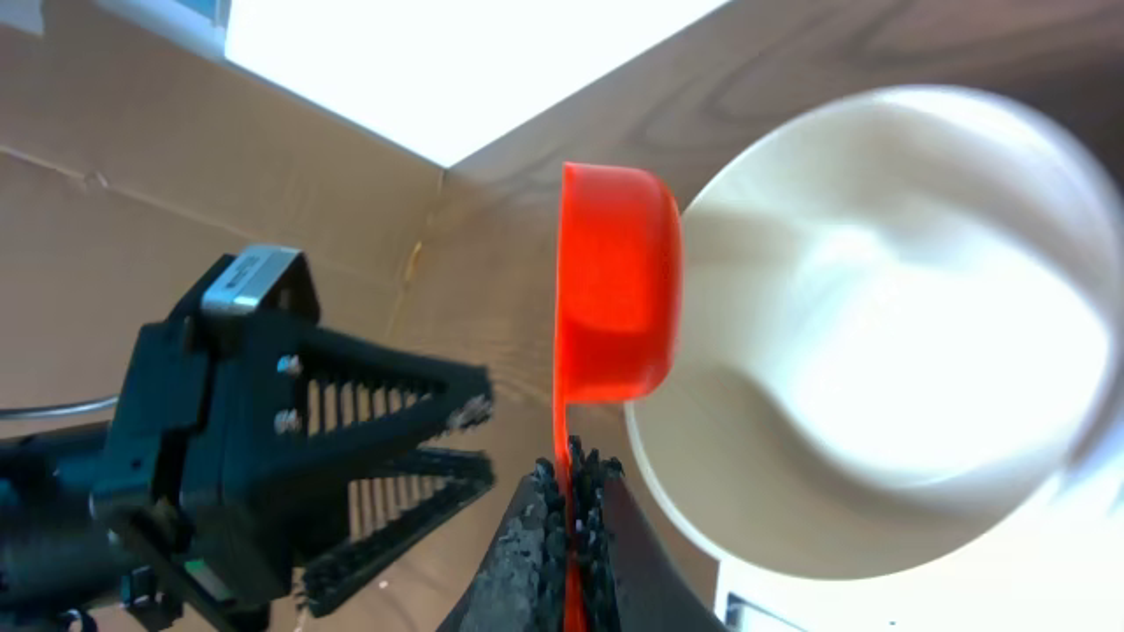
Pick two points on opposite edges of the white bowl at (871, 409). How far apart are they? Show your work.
Actual size ≈ 15.2 cm
Edges: (818, 580), (959, 87)
Apparent size = √((959 − 818)² + (580 − 87)²) = 513 px
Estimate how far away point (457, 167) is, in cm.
89.6
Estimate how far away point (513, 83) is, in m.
0.647
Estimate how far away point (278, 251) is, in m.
0.225
